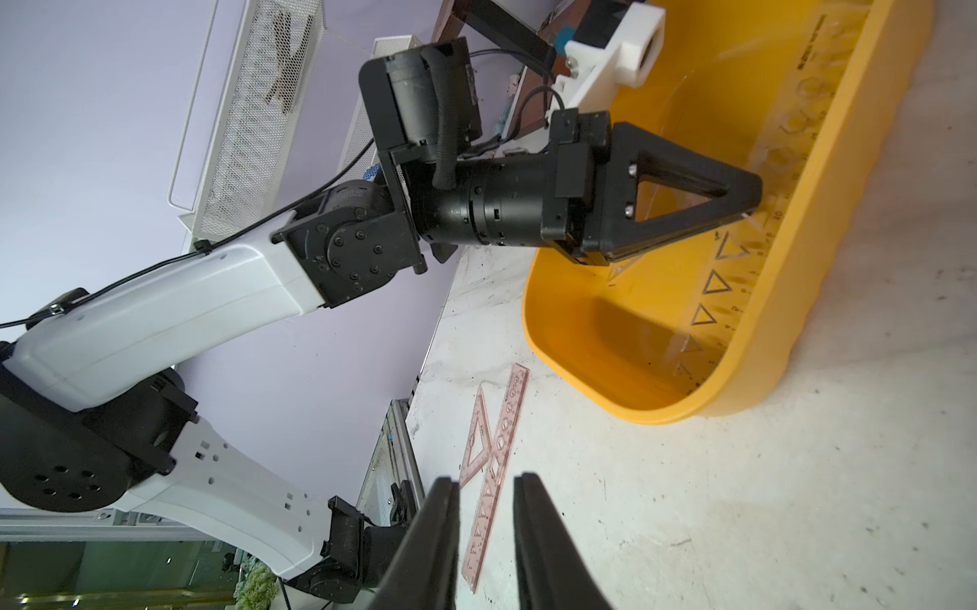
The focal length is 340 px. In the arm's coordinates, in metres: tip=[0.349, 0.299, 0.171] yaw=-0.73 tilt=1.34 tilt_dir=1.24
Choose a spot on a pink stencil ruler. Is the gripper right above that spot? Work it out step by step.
Pink stencil ruler: pixel (500, 446)
Spot straight below the gripper: (768, 530)
Offset right in the image ≈ -0.222 m
Offset up in the image ≈ 0.087 m
Image right, in the arm's axes = (cos(yaw), sin(yaw)) = (cos(-0.73), sin(-0.73)) = (0.745, -0.667)
Image up, in the arm's axes = (-sin(yaw), cos(yaw)) = (0.667, 0.745)
Move = offset right × image right + offset up × image up = -0.222 × (0.745, -0.667) + 0.087 × (0.667, 0.745) = (-0.107, 0.213) m
Target = tip + move = (0.349, 0.299) + (-0.107, 0.213) = (0.242, 0.512) m
Distance to move = √((-0.107)² + 0.213²) = 0.238 m
Lined up (within 0.02 m)? 0.238 ≥ 0.02, so no
